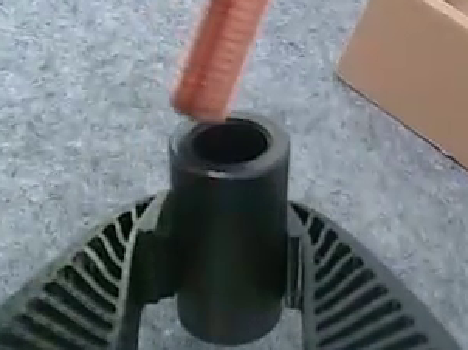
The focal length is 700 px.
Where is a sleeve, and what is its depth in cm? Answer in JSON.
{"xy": [227, 245], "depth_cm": 10.7}
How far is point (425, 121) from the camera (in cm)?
33.4
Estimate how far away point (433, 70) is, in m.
0.32
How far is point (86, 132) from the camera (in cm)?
28.9
